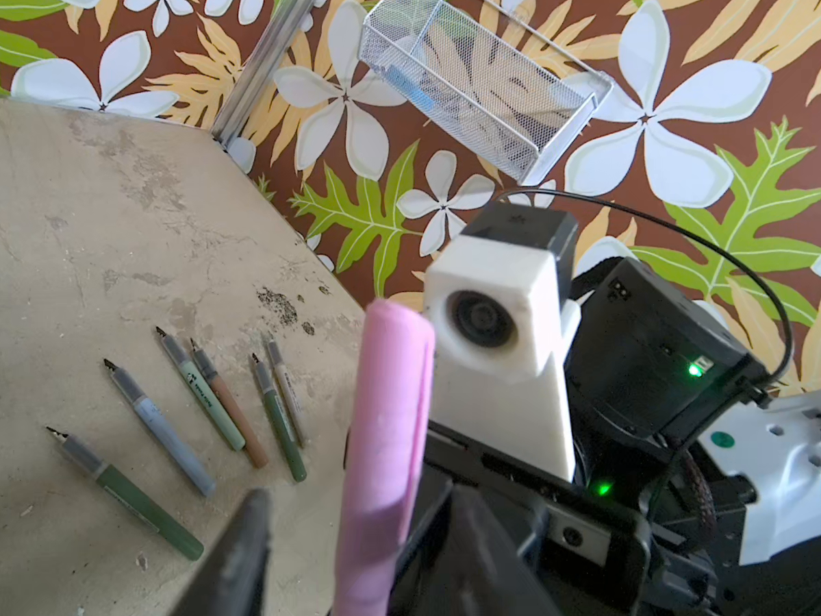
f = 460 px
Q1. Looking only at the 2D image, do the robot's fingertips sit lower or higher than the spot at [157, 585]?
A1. higher

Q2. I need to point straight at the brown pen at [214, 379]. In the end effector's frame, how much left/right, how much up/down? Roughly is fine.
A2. left by 12 cm / down by 18 cm

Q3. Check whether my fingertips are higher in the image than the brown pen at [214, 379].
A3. no

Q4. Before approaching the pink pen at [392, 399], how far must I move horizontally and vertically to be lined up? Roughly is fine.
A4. right by 1 cm / up by 3 cm

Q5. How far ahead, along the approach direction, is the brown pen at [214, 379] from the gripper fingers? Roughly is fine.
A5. 25 cm

